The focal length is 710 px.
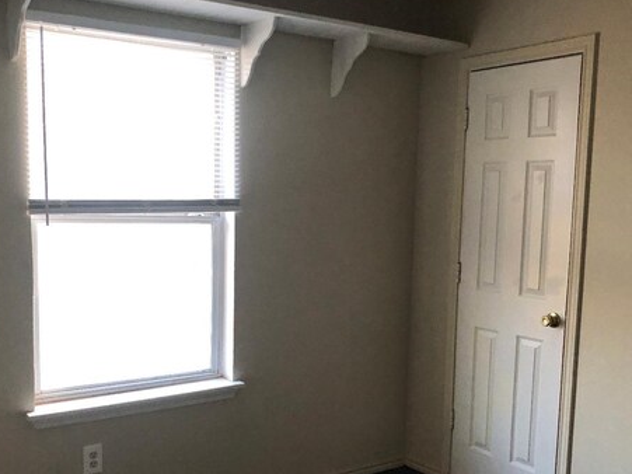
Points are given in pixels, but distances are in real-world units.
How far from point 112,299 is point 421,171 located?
5.53 ft

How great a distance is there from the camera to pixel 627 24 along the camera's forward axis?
9.20 ft

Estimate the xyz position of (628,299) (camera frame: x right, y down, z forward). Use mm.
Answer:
(1210, 243, 2793)

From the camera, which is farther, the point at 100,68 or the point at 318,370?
the point at 318,370

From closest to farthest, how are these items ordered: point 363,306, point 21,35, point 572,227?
1. point 21,35
2. point 572,227
3. point 363,306

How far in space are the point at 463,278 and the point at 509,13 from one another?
47.8 inches

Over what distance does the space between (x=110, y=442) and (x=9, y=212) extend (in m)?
0.98

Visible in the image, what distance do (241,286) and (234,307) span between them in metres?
0.10

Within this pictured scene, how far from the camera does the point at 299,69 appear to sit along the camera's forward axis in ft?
10.7

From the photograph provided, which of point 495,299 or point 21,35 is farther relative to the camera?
point 495,299

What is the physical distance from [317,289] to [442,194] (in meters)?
0.79

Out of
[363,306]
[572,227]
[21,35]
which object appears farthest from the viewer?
[363,306]

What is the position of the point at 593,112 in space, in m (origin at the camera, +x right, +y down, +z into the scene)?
(1.10, -0.49, 2.90)

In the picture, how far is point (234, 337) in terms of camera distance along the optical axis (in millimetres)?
3121

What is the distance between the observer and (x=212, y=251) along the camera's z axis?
313 centimetres

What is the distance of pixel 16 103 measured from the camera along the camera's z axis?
8.35 feet

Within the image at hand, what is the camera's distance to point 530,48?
10.3 ft

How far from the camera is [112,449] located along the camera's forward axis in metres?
2.81

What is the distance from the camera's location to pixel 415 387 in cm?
372

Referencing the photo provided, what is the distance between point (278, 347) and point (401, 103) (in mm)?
1361

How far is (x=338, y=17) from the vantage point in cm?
328

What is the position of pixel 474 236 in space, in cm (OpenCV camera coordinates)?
(74, 0, 338)

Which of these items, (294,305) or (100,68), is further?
(294,305)
